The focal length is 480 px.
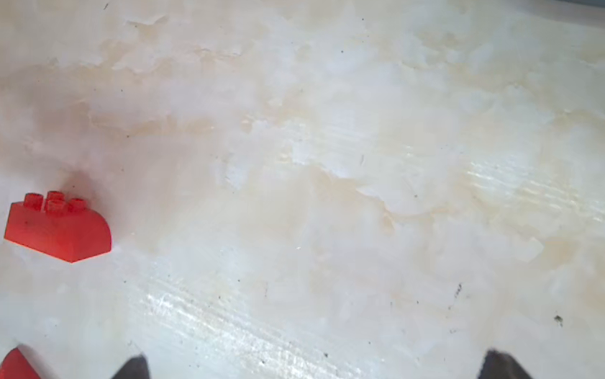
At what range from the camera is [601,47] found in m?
0.218

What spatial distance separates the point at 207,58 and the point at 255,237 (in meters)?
0.099

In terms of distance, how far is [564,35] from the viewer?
0.729 ft

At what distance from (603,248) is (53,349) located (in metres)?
0.309

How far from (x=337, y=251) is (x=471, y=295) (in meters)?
0.069

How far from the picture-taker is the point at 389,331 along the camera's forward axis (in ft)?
0.842

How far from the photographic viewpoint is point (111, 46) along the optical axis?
0.292 metres

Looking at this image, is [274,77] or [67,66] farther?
[67,66]

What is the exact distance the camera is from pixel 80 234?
278 mm

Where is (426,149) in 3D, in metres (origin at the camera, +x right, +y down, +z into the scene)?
(0.063, -0.020, 0.244)

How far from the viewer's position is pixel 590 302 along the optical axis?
0.230 meters

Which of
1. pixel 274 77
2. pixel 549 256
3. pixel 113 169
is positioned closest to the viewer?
pixel 549 256

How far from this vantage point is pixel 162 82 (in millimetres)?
284

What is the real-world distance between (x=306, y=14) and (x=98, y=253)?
6.88 inches

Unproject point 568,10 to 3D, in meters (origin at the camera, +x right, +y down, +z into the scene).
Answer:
(0.129, -0.081, 0.221)

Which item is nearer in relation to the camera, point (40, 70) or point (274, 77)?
point (274, 77)

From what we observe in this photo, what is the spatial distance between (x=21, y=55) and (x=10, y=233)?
110 millimetres

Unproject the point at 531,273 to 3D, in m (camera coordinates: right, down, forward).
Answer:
(0.109, 0.035, 0.236)

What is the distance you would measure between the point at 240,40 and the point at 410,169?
0.116 m

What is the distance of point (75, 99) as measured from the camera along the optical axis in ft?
0.989

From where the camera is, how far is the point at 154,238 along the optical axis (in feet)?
0.956

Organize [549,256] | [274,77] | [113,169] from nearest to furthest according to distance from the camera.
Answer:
[549,256]
[274,77]
[113,169]

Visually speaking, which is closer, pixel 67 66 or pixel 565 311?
pixel 565 311
